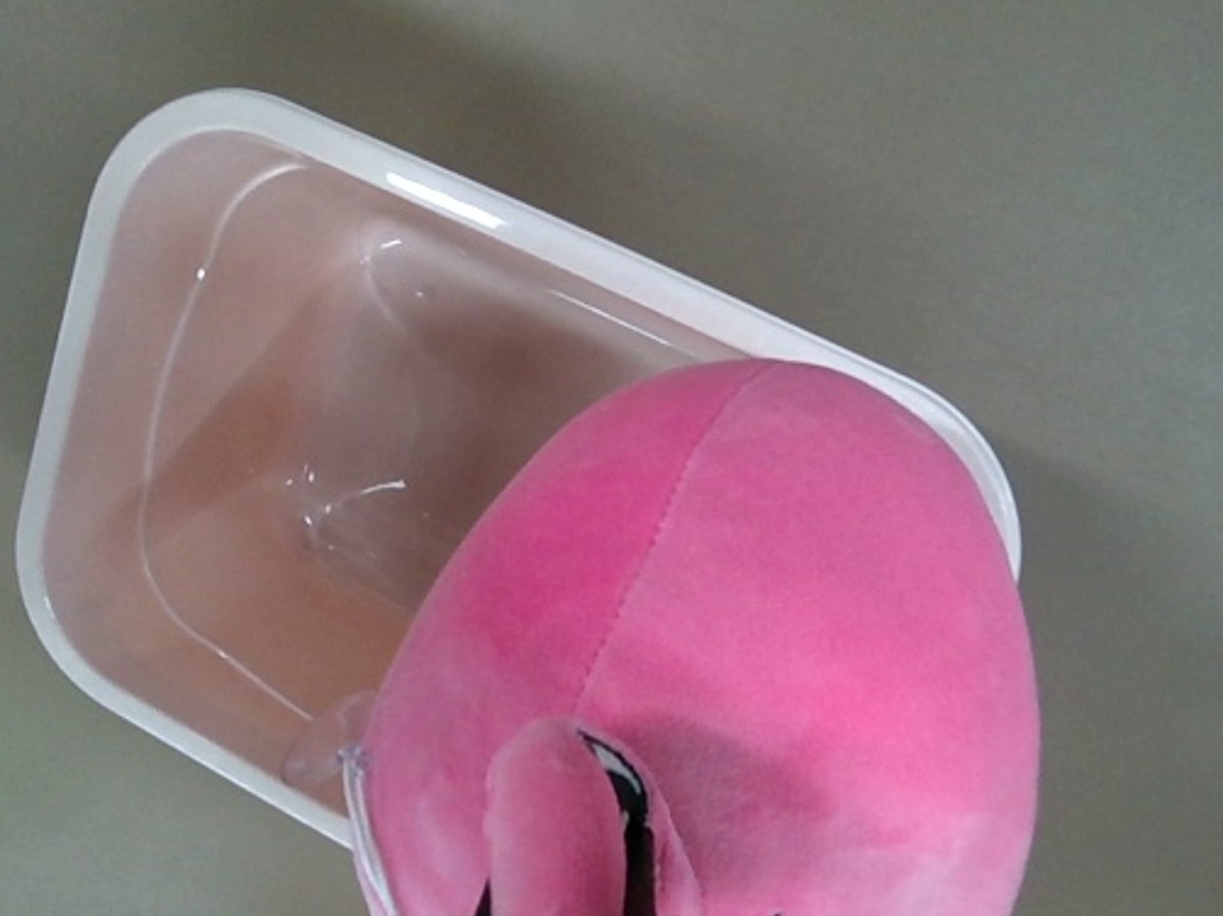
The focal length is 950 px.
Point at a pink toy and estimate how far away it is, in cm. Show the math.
Pixel: (744, 581)
Opposite edges: (370, 823), (1022, 615)
Apparent size = √((1022 − 370)² + (823 − 615)²) = 684 px
Physical size ≈ 13.5 cm
Depth = focal length × physical size / apparent size = 950 × 13.5 / 684 = 18.8 cm
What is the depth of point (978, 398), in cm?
40.3
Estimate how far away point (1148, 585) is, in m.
0.405
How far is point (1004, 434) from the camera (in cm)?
40.3
